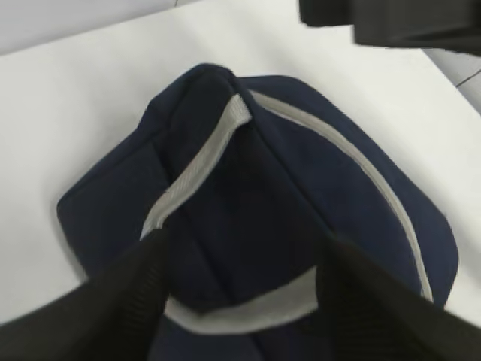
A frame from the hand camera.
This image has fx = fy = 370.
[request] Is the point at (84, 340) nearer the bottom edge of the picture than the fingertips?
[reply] Yes.
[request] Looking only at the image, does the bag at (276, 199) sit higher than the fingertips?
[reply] Yes.
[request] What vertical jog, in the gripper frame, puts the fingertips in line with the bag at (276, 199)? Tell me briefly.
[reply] You'd move 2.4 cm down.
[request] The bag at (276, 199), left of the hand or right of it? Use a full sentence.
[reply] With respect to the fingers, the bag at (276, 199) is located on the right.
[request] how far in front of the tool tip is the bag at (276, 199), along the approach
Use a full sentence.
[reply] The approach depth from the fingertips to the bag at (276, 199) is about 9.7 cm.
